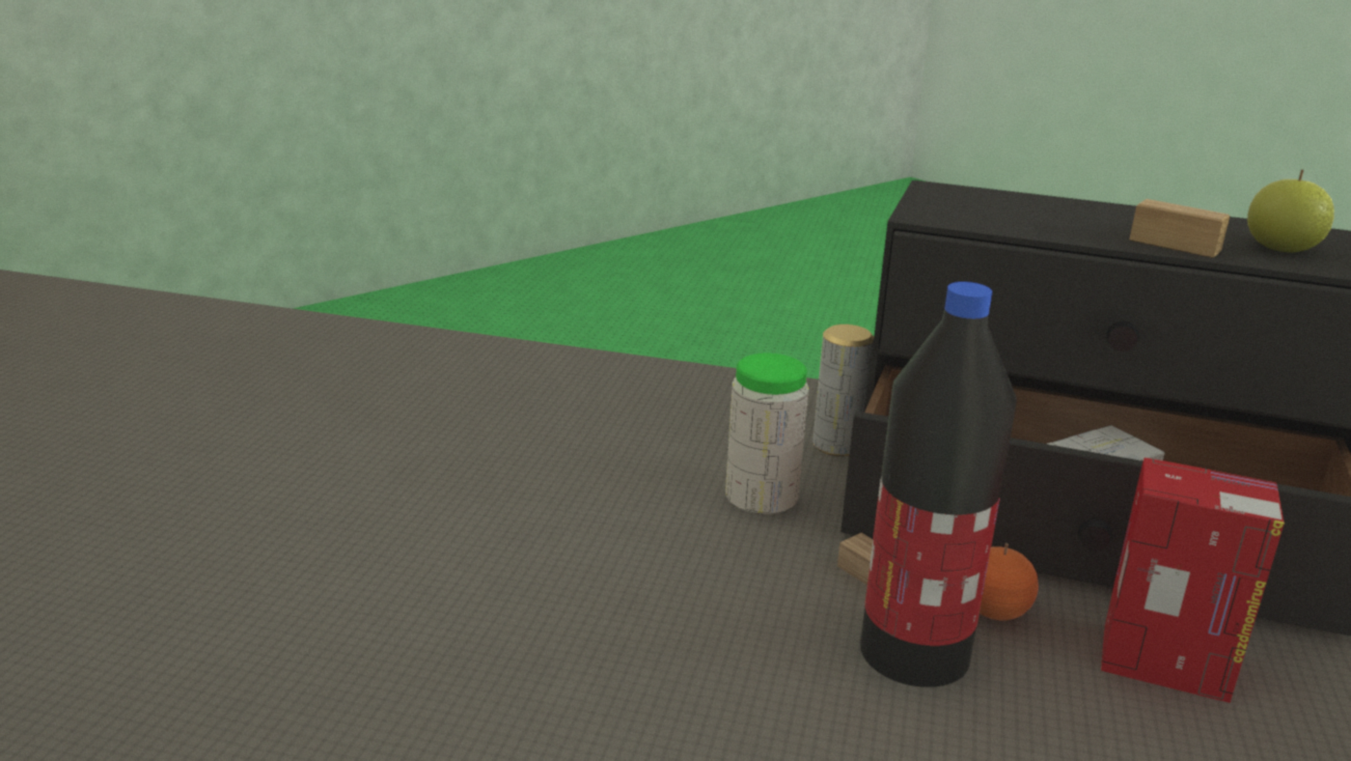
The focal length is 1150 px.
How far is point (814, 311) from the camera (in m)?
3.312
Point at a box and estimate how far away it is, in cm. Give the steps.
Location: (1191, 577)
Edges: (1167, 687), (1218, 472)
Apparent size = √((1218 - 1167)² + (687 - 472)²) = 221 px
True size ≈ 17.4 cm
Depth = focal length × true size / apparent size = 1150 × 17.4 / 221 = 90.5 cm
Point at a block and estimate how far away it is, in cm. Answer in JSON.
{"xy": [1179, 228], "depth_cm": 103.8}
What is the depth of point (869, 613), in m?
0.901
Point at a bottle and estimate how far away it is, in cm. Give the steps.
Location: (938, 498)
Edges: (881, 475), (1000, 492)
Apparent size = √((1000 - 881)² + (492 - 475)²) = 120 px
True size ≈ 8.6 cm
Depth = focal length × true size / apparent size = 1150 × 8.6 / 120 = 82.4 cm
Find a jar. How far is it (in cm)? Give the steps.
Location: (766, 433)
Edges: (758, 513), (773, 354)
Apparent size = √((773 - 758)² + (513 - 354)²) = 160 px
True size ≈ 15.4 cm
Depth = focal length × true size / apparent size = 1150 × 15.4 / 160 = 110.7 cm
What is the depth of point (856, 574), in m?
1.020
